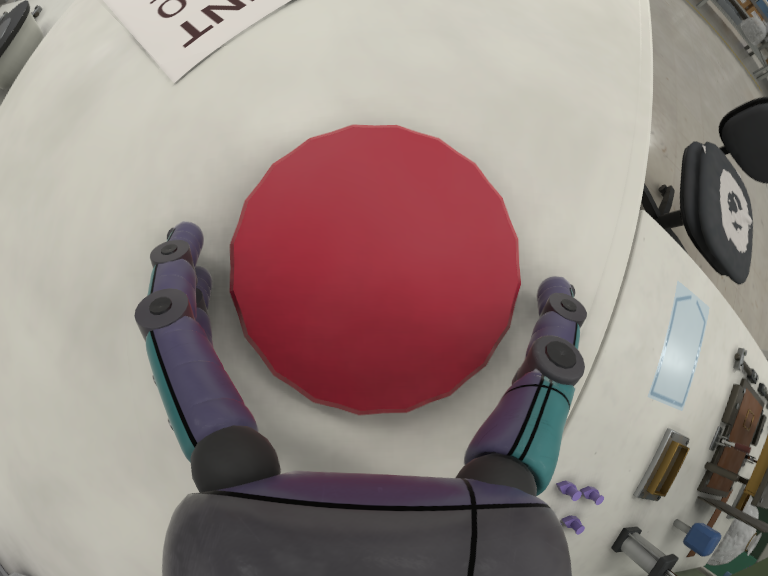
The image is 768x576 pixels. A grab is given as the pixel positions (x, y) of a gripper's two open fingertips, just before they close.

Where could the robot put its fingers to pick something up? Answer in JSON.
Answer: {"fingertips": [[229, 233], [470, 384]]}

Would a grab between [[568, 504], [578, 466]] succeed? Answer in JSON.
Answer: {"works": true}

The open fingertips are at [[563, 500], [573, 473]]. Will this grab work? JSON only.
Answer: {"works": true}

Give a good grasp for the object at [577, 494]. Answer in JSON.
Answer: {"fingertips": [[564, 499], [569, 475]]}

